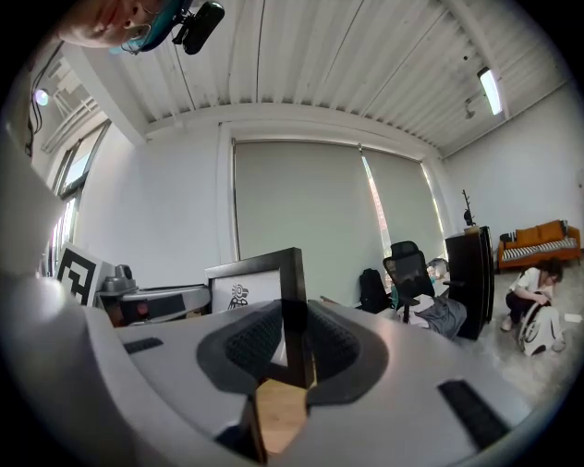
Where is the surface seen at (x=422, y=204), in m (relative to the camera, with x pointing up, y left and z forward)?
(0.520, -2.383, 1.960)

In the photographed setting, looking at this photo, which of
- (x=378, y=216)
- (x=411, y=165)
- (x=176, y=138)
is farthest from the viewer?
(x=411, y=165)

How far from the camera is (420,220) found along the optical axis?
1874 mm

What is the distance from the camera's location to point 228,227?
1122mm

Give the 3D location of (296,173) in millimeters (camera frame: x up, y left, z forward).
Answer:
(705, -48, 1562)

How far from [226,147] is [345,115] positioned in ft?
5.385

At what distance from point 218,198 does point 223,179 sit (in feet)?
0.620

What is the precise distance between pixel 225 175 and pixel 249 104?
989 millimetres

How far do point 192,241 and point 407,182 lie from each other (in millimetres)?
3188

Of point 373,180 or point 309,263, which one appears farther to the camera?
point 373,180

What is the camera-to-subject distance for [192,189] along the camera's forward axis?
3.701 feet

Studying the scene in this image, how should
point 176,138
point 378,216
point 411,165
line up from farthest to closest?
point 411,165 > point 378,216 > point 176,138

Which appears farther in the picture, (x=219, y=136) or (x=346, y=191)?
(x=346, y=191)

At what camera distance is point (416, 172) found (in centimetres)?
209.0

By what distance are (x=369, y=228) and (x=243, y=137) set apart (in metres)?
1.949

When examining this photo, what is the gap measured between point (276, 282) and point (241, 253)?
1.302m

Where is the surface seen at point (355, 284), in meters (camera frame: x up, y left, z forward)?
(-0.599, -0.741, 1.506)

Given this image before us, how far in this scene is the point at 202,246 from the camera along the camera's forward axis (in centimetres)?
107.6

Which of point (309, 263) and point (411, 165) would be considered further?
point (411, 165)

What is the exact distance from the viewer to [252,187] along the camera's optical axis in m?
1.437

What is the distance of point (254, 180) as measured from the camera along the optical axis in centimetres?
145.2

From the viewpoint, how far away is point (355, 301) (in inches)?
58.05

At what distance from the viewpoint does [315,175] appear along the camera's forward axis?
160.9 cm
